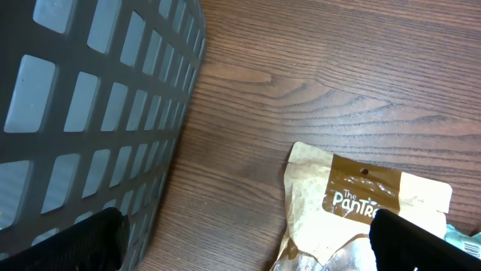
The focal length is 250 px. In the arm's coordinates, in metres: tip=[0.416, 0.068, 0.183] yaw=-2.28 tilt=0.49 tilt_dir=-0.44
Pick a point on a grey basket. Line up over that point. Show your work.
Grey basket: pixel (101, 57)
Spot straight below the gripper: (263, 168)
Offset right in the picture ≈ -0.066 m
Offset up in the picture ≈ 0.070 m
Picture right, in the arm's axes = (cos(yaw), sin(yaw)) = (cos(-2.28), sin(-2.28)) = (-0.651, -0.759)
Picture up, in the arm's axes = (-sin(yaw), cos(yaw)) = (0.759, -0.651)
Move = offset right × picture right + offset up × picture up = -0.066 × (-0.651, -0.759) + 0.070 × (0.759, -0.651) = (0.096, 0.005) m
Target = tip + move = (0.416, 0.068) + (0.096, 0.005) = (0.512, 0.073) m
Distance to move = √(0.096² + 0.005²) = 0.096 m
Lined up already (within 0.02 m)? 0.096 ≥ 0.02, so no
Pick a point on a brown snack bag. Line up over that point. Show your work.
Brown snack bag: pixel (340, 188)
Spot straight below the gripper: (263, 168)
Offset right in the picture ≈ 0.078 m
Offset up in the picture ≈ -0.014 m
Picture right, in the arm's axes = (cos(yaw), sin(yaw)) = (cos(-2.28), sin(-2.28)) = (-0.651, -0.759)
Picture up, in the arm's axes = (-sin(yaw), cos(yaw)) = (0.759, -0.651)
Move = offset right × picture right + offset up × picture up = 0.078 × (-0.651, -0.759) + (-0.014) × (0.759, -0.651) = (-0.061, -0.050) m
Target = tip + move = (0.416, 0.068) + (-0.061, -0.050) = (0.355, 0.018) m
Distance to move = √((-0.061)² + (-0.050)²) = 0.079 m
Lined up already (within 0.02 m)? 0.079 ≥ 0.02, so no
